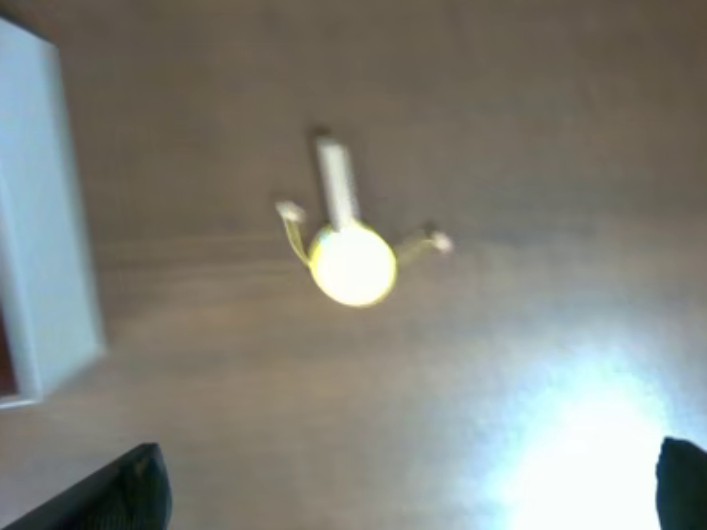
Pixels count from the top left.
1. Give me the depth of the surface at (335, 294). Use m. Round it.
Roughly 0.39 m from the viewpoint.
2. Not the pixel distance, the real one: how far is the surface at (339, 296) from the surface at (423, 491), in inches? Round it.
They're about 6 in apart.
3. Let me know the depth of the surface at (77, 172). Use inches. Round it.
15 in.
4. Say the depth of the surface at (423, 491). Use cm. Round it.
Roughly 41 cm.
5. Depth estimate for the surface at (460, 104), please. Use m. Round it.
Close to 0.37 m.
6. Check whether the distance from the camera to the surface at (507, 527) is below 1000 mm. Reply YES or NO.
YES
